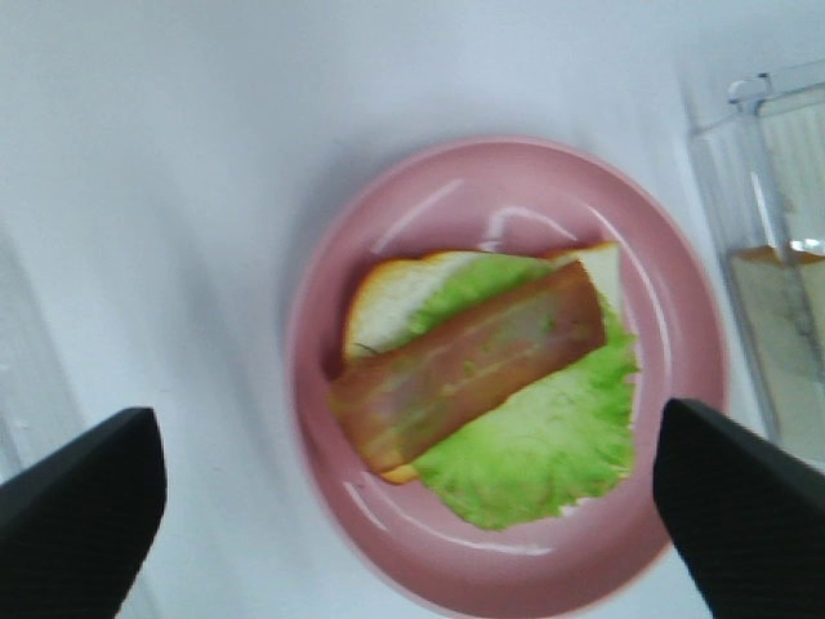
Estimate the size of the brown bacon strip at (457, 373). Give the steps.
True span ~ 12.3 cm
Edge pixels: (343, 431), (597, 304)
Span in the image = sqrt((597 - 343)**2 + (431 - 304)**2) = 284 px
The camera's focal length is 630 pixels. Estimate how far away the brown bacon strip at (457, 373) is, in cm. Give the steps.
Depth = focal length * true span / span in the image = 630 * 12.3 / 284 = 27.3 cm
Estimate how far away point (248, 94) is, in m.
0.275
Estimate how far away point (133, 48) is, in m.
0.262
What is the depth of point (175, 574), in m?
0.271
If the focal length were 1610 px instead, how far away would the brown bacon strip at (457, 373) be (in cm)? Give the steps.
Depth = focal length * true span / span in the image = 1610 * 12.3 / 284 = 69.7 cm
